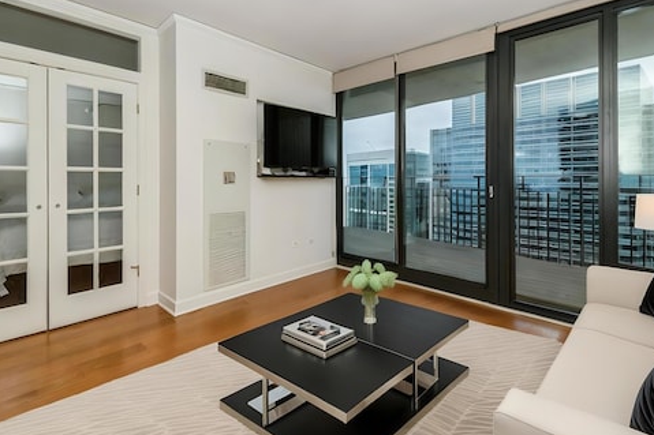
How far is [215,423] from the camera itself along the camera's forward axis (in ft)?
5.93

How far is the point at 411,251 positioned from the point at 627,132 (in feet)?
7.20

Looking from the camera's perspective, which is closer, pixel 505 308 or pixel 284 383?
pixel 284 383

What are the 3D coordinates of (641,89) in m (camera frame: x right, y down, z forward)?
(2.30, -0.95, 2.59)

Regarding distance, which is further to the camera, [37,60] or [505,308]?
[505,308]

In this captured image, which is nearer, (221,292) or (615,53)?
(615,53)

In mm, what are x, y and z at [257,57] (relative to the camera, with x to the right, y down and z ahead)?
(-728, -1675, 3636)

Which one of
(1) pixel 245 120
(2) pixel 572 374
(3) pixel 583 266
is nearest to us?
(2) pixel 572 374

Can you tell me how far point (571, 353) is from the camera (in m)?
1.62

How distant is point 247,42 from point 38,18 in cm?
167

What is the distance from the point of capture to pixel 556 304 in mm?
3134

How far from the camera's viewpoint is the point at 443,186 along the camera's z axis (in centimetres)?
379

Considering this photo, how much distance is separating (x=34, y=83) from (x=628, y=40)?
176 inches

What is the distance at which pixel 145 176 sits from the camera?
3.27 meters

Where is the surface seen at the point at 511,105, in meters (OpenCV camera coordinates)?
(1.65, -1.01, 3.16)

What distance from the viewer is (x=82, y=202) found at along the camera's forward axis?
2938 mm

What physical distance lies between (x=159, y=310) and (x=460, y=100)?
3496 mm

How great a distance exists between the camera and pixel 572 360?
1563 millimetres

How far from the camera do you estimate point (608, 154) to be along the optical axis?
9.00 feet

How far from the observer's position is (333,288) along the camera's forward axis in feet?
12.9

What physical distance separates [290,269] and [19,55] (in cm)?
305

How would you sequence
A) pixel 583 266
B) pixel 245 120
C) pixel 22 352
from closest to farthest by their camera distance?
1. pixel 22 352
2. pixel 583 266
3. pixel 245 120

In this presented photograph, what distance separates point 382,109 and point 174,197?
100 inches
